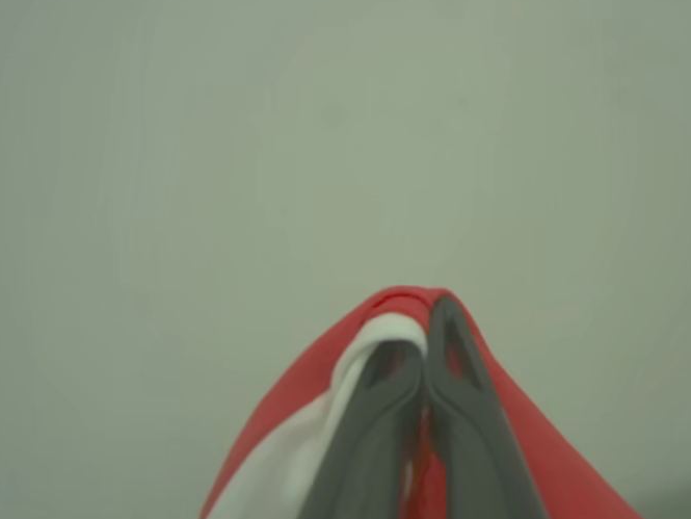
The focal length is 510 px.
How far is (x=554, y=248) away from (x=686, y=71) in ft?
0.59

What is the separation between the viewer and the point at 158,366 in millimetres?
416

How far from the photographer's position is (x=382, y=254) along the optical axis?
403 mm

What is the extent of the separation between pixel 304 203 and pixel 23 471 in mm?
304

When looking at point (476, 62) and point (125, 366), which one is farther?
point (125, 366)

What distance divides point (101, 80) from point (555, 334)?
394 mm

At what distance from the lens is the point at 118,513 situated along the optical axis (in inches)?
17.38

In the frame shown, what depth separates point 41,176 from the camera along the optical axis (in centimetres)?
38.4

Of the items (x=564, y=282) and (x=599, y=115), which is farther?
(x=564, y=282)

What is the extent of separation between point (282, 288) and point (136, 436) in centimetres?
16.6

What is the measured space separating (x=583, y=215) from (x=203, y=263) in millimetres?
306

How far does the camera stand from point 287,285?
0.41m

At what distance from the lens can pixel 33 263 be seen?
1.298 ft

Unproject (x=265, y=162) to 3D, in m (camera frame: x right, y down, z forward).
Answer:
(-0.055, -0.068, 0.387)

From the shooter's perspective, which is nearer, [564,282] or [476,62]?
[476,62]

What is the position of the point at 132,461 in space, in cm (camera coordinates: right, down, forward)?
(-16.9, 16.2, 43.2)

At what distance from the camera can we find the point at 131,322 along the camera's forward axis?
1.337ft

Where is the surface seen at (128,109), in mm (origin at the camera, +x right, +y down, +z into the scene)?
(-141, -98, 378)

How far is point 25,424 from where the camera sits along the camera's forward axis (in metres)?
0.42

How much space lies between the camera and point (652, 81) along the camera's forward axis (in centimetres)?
38.1

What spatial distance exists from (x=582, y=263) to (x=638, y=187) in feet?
0.27
